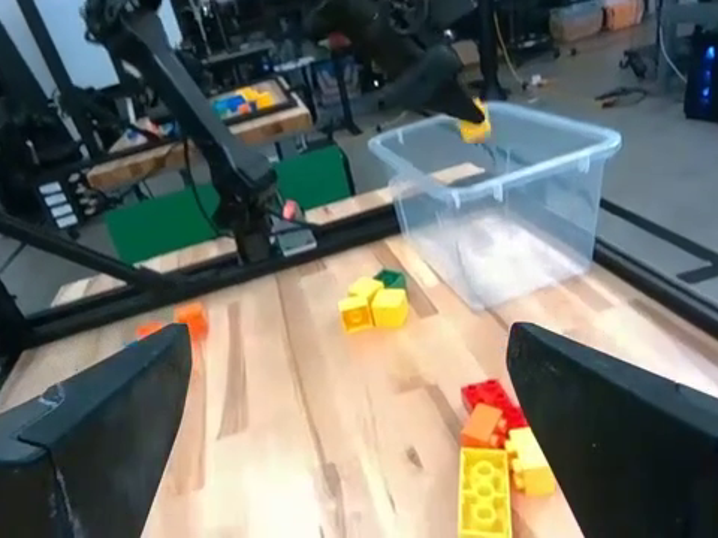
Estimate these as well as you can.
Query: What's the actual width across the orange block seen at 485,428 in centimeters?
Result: My estimate is 2.8 cm.
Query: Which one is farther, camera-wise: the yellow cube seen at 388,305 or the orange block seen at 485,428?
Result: The more distant is the yellow cube.
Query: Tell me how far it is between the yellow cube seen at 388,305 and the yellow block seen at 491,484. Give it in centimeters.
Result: That's roughly 22.3 cm.
